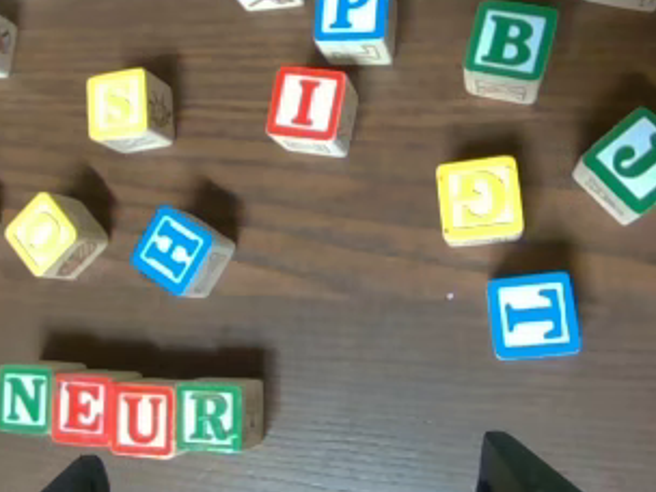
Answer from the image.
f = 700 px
Prompt: The yellow block at <480, 184> would linger in the frame longest under a pan in which direction, left or right?
Response: right

Prompt: Approaching the green-faced cube at <637, 165> to sweep it apart from the yellow block at <480, 184>: come at it from the left or right, in camera terms?
Response: left

Prompt: If the green-faced cube at <637, 165> were knocked straight sideways toward the farther of the photo's left and right edges, which edge would it head for, left or right?
Response: left

